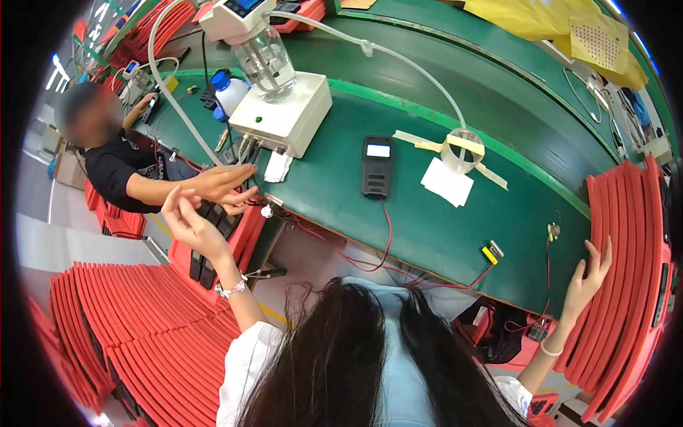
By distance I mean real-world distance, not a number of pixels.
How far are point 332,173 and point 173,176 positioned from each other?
0.750 m

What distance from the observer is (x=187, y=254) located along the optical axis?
1.911ft

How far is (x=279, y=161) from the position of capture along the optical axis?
1.438 ft

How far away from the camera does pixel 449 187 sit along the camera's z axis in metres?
0.406

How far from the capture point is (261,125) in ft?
1.169

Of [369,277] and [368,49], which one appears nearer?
[368,49]

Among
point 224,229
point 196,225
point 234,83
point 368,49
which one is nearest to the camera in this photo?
point 196,225

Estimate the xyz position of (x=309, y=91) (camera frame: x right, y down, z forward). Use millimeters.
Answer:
(-79, -226, 360)

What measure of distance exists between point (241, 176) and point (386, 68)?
0.747 m

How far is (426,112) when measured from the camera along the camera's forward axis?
44.3cm

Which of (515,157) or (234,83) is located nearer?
(234,83)

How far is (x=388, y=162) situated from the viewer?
0.404 m

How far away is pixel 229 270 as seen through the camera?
0.278m

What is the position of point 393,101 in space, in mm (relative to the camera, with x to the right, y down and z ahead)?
(95, -254, 449)

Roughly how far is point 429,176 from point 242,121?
38.6 centimetres

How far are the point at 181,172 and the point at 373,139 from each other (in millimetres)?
794

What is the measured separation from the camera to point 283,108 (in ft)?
1.171

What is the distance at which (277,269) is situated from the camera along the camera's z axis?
1045 millimetres

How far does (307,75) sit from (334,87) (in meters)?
0.112

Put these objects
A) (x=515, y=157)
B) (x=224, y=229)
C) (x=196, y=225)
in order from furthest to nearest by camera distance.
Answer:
(x=224, y=229) > (x=515, y=157) > (x=196, y=225)

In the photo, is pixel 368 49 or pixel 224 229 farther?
pixel 224 229

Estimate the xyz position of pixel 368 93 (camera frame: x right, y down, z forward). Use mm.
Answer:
(39, -275, 456)

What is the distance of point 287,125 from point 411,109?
279 millimetres
